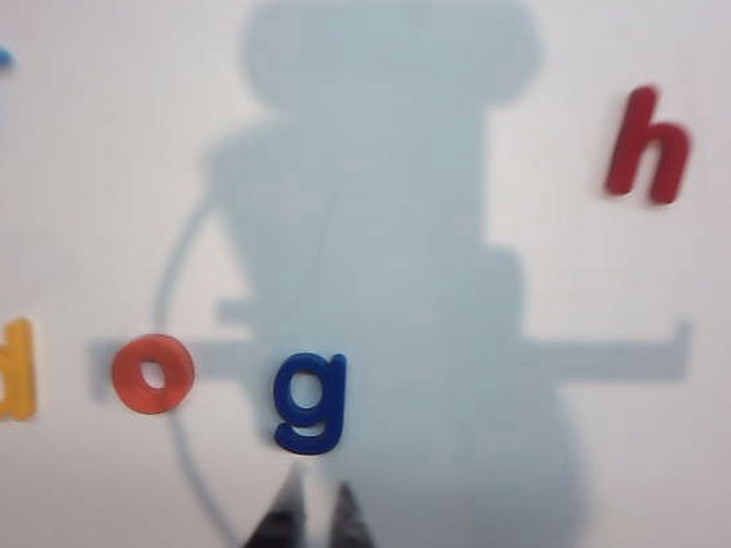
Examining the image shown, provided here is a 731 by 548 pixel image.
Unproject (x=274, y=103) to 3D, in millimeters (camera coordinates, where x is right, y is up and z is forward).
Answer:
(-27, 50, 181)

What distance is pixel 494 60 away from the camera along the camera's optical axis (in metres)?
0.18

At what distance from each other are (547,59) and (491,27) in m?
0.02

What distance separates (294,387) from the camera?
0.20 metres

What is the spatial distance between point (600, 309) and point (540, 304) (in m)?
0.02

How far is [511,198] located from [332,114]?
6.0 cm

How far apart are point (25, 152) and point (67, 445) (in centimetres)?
9.3

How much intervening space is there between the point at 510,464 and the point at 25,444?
157 millimetres

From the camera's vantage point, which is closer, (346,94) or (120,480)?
(346,94)

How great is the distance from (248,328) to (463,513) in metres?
0.09

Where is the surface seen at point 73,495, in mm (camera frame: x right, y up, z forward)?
(-95, -72, 205)

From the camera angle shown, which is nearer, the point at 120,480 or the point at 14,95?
the point at 14,95

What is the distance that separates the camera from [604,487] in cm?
20.3

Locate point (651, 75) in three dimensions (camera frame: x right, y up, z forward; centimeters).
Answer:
(8.4, 5.8, 17.8)

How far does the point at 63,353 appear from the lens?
19.7cm

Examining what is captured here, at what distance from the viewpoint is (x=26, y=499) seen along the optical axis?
20.6cm

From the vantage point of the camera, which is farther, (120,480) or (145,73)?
(120,480)

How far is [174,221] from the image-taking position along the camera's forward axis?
188mm

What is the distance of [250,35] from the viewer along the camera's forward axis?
0.18m

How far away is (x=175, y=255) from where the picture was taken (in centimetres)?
19.0

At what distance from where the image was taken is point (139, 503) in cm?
20.6
